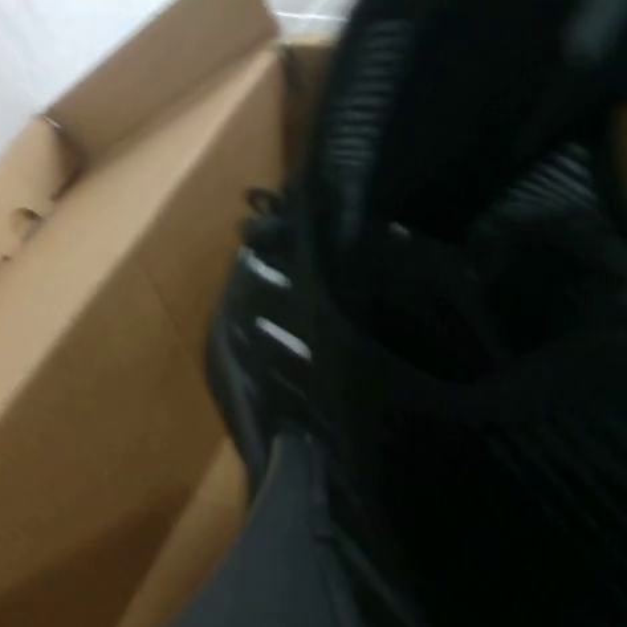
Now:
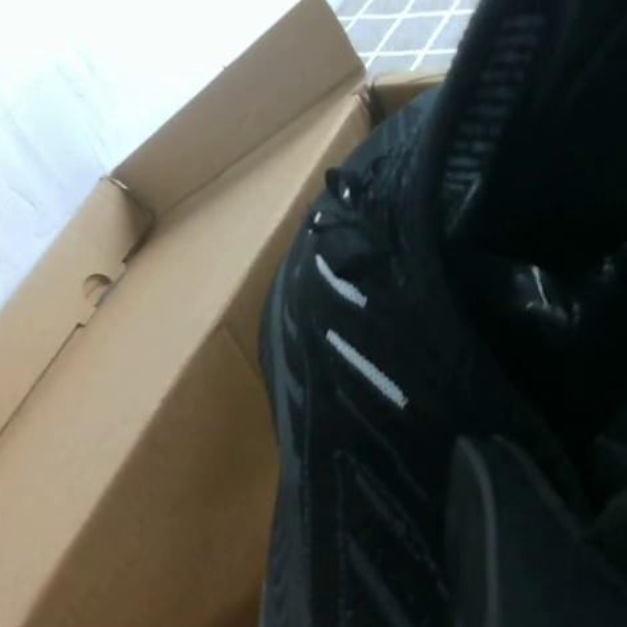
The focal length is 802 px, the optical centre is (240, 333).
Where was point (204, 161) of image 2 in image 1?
[133, 105]
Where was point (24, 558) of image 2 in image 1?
out of view
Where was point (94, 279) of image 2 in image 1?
[21, 213]
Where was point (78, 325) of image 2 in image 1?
[4, 257]
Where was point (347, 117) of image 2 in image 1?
[265, 70]
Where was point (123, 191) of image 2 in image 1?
[55, 129]
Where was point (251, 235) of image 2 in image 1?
[167, 176]
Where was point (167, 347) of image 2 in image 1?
[83, 276]
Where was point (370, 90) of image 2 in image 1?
[285, 48]
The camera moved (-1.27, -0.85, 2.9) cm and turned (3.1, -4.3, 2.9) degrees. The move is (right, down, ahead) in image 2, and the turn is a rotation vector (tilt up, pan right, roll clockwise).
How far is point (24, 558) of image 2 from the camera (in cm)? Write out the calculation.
Match in image 1: out of view, so can't triangulate
Depth ≈ 26.4 cm
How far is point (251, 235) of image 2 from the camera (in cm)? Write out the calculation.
Match in image 1: (167, 176)
Lens distortion: small
Corrected for the turn = (167, 176) rotated by (-3.1, 4.3, -2.9) degrees = (221, 224)
Shift in x = 221 − 251 = -30 px
Pixels from centre = 221 − 240 = -19 px
Depth = (focal length × move right − pixels from centre × move ahead) / shift = (802 × (-1.27) − (-19) × 2.9) / (-30) = (-1018.54 − (-55.1)) / (-30) = -963.44 / (-30) = 32.1 cm
